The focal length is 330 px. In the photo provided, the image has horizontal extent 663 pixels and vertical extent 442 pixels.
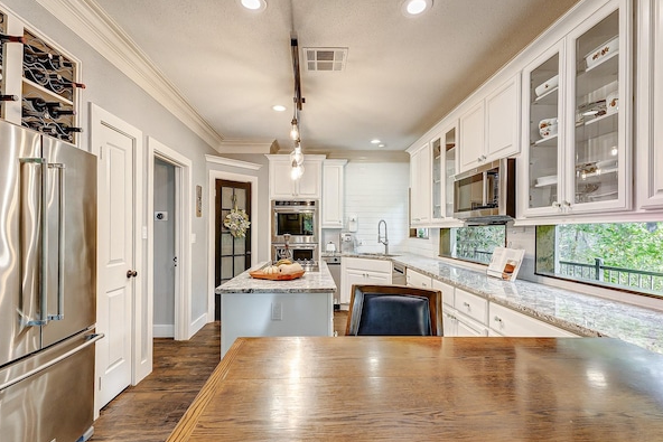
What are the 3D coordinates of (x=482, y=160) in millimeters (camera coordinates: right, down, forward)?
(1268, -505, 2769)

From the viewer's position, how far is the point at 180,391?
2.67m

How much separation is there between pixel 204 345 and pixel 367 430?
11.8 ft

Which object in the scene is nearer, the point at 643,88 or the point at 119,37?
the point at 643,88

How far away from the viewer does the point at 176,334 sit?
3.83 metres

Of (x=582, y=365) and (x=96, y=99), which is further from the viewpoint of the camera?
(x=96, y=99)

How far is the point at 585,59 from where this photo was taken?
1803mm

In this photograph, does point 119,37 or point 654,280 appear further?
point 119,37

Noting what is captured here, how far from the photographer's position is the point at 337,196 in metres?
5.29

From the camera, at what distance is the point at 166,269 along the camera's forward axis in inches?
154

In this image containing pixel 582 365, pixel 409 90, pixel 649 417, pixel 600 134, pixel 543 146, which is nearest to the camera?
pixel 649 417

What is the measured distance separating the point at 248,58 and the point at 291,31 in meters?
0.54

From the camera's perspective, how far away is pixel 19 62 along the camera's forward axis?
162 cm

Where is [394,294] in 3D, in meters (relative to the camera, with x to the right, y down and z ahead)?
(0.29, 0.34, 1.52)

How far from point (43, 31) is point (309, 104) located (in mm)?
2126

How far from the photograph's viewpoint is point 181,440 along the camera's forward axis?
567 millimetres

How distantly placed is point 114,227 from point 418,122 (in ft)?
10.9

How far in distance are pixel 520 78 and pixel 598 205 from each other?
1.14 meters

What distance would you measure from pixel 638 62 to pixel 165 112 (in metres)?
3.47

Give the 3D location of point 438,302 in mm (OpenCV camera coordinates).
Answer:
(469, 358, 1433)

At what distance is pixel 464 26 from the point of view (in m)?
2.15

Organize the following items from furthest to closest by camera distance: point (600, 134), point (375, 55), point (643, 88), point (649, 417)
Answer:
point (375, 55), point (600, 134), point (643, 88), point (649, 417)

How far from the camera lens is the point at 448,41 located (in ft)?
7.63
